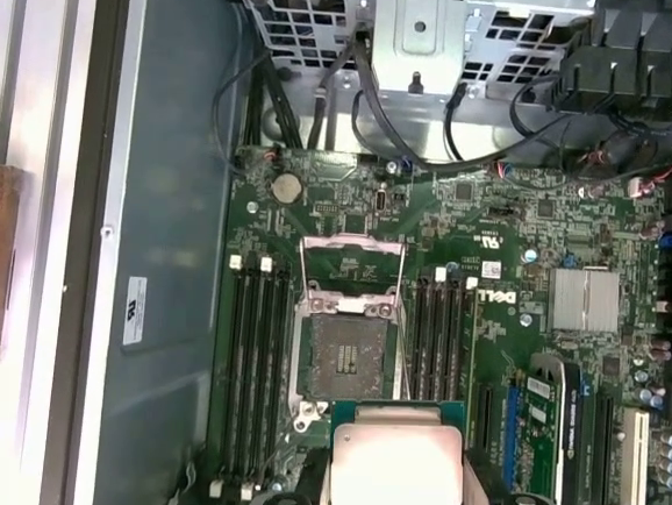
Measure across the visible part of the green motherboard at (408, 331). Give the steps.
Actual size: about 29.7 cm
Opposite edges: (219, 316), (648, 350)
Size in pixels = sqrt((648 - 219)^2 + (350 - 316)^2) = 430 px
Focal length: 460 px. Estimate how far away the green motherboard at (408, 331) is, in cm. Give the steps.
Depth = focal length * actual size / size in pixels = 460 * 29.7 / 430 = 31.8 cm
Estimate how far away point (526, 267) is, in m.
0.320
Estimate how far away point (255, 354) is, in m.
0.313
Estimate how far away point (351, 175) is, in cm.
32.4
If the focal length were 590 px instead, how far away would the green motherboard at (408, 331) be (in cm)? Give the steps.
Depth = focal length * actual size / size in pixels = 590 * 29.7 / 430 = 40.8 cm
